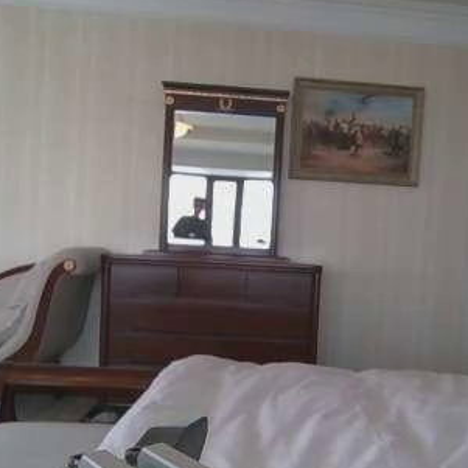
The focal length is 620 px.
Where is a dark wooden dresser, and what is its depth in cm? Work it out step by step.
Position in the image: (173, 307)
Edge pixels: (101, 308), (318, 318)
Apparent span = √((318 − 101)² + (318 − 308)²) = 217 px
Real span ≈ 115.0 cm
Depth = focal length × real span / apparent span = 620 × 115.0 / 217 = 328.6 cm
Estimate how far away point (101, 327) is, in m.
3.230
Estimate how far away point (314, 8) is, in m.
3.696
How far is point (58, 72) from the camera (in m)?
3.581
